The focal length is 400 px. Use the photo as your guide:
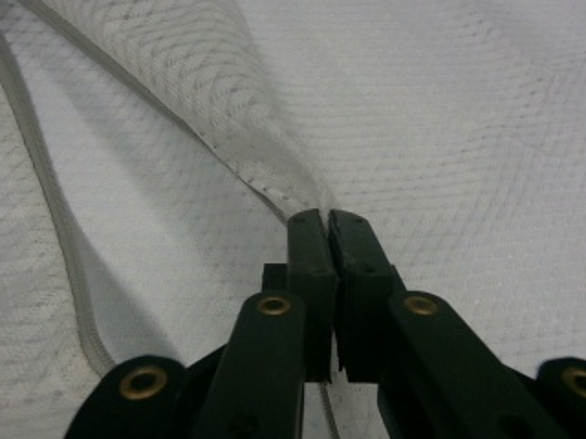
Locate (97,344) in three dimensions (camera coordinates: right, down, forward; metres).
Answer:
(-0.063, 0.040, 0.127)

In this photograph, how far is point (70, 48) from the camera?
7.12 inches

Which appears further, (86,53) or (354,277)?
(86,53)

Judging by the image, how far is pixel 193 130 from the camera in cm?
16.9

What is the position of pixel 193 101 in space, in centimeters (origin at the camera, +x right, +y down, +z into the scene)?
(-4.2, -4.9, 16.6)

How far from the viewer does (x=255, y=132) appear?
161mm

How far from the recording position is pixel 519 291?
0.169 meters

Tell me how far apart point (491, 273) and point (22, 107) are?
0.703ft

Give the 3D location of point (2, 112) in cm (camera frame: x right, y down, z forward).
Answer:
(-12.3, -4.6, 16.7)

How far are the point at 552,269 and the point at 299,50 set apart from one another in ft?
0.509

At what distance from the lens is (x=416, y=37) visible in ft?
0.682

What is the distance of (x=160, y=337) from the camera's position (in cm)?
13.2

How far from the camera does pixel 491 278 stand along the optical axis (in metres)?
0.170

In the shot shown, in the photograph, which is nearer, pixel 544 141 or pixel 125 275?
pixel 125 275

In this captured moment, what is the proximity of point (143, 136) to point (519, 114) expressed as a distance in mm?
181

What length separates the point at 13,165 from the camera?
0.159 m

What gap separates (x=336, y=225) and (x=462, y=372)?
0.162 feet

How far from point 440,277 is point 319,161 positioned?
0.072 metres

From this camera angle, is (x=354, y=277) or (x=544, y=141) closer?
(x=354, y=277)

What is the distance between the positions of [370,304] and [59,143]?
5.95 inches

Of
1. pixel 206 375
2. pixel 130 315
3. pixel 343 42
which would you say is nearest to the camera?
pixel 206 375

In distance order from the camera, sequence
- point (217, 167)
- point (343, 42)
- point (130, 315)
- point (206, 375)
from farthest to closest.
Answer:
point (343, 42)
point (217, 167)
point (130, 315)
point (206, 375)

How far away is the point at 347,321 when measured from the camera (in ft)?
0.261
